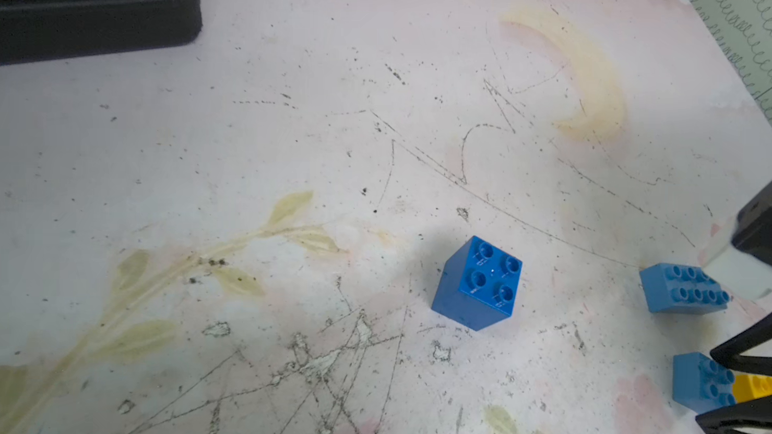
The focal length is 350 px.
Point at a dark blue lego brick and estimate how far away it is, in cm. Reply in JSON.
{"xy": [478, 284], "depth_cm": 17.6}
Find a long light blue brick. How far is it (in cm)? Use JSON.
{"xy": [682, 289], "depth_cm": 25.9}
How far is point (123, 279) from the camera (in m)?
0.156
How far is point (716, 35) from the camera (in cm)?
56.7
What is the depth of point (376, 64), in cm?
25.1
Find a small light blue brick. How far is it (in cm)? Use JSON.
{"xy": [698, 383], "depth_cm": 24.0}
